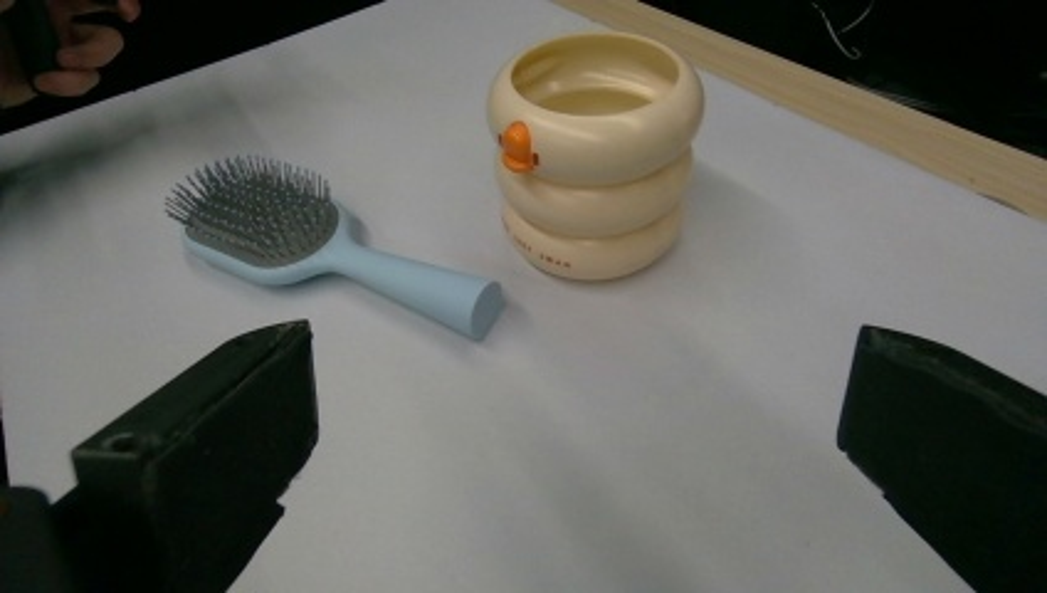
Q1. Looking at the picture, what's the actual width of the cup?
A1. 3.7 inches.

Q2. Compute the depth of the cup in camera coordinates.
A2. 9.0 inches.

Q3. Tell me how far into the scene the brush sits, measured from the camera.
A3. 12.0 inches.

